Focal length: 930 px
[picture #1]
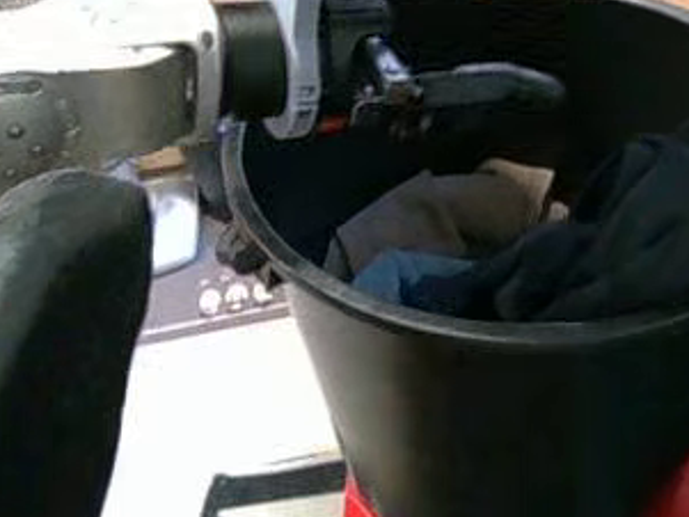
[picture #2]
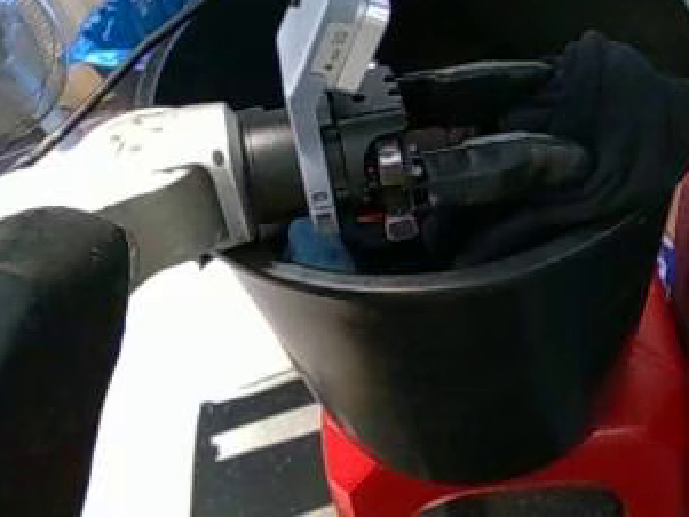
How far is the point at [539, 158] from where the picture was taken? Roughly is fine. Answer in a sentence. In camera coordinates, the point at [539, 158] has a depth of 353mm.
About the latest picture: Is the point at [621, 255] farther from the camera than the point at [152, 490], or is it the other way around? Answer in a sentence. Of the point at [621, 255] and the point at [152, 490], the more remote from the camera is the point at [152, 490].
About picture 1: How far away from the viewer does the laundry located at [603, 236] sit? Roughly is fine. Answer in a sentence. The distance from the camera to the laundry located at [603, 236] is 393mm.
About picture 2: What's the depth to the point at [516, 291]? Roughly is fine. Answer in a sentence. From the lens, the point at [516, 291] is about 372mm away.
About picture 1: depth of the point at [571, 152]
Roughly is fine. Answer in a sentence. The point at [571, 152] has a depth from the camera of 584mm.
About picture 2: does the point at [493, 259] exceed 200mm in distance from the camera yes
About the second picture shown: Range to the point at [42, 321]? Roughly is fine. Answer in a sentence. The distance from the camera to the point at [42, 321] is 76mm.
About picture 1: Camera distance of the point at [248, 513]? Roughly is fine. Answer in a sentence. From where the picture was taken, the point at [248, 513] is about 1004mm away.
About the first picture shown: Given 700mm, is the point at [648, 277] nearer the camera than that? yes
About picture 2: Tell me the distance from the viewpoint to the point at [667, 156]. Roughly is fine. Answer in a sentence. Relative to the camera, the point at [667, 156] sits at a depth of 359mm.
